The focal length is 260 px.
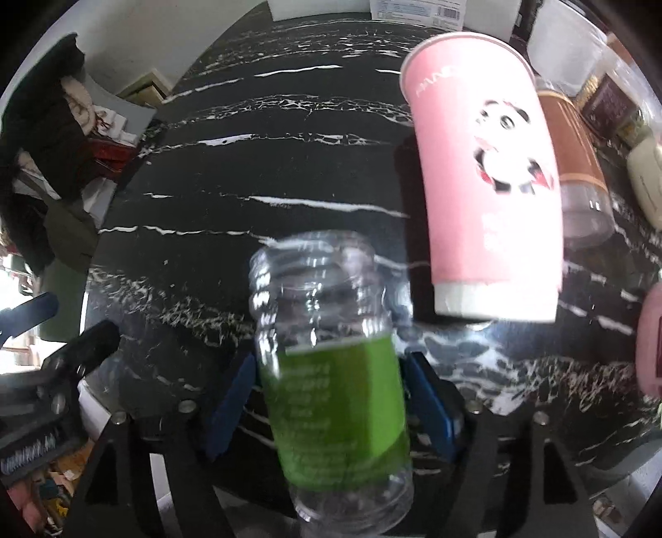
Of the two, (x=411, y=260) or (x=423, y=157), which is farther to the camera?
(x=411, y=260)

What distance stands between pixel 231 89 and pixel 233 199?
0.15 m

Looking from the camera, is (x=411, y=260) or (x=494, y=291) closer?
(x=494, y=291)

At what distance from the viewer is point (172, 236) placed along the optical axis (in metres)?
0.17

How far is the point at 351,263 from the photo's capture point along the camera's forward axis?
0.319ft

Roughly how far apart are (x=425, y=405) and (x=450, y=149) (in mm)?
105

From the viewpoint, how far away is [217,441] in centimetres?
6.9

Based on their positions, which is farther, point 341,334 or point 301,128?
point 301,128

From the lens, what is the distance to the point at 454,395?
8.0 cm

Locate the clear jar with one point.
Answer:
[331, 373]

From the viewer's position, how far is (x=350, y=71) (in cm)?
17.2

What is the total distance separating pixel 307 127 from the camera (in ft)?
0.54

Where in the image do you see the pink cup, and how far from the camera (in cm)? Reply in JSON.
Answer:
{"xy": [488, 186], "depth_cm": 7.3}

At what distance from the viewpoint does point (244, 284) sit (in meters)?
0.15

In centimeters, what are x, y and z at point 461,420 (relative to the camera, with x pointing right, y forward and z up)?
(4.4, 6.8, -4.5)

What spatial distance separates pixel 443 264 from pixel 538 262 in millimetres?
39

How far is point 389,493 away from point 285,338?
7.8cm

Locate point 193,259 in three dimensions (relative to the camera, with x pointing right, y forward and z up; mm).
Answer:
(-98, 163, 19)

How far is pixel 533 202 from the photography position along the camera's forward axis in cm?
6.6
